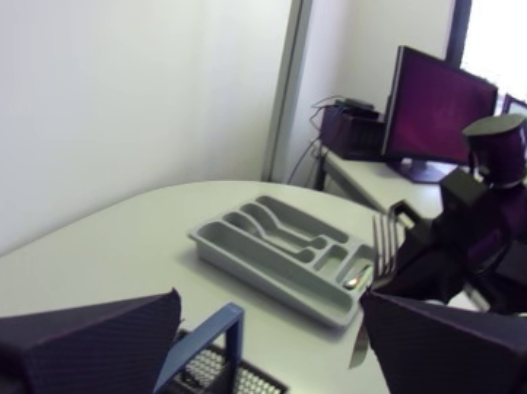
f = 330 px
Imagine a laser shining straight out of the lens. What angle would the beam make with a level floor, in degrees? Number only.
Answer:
25
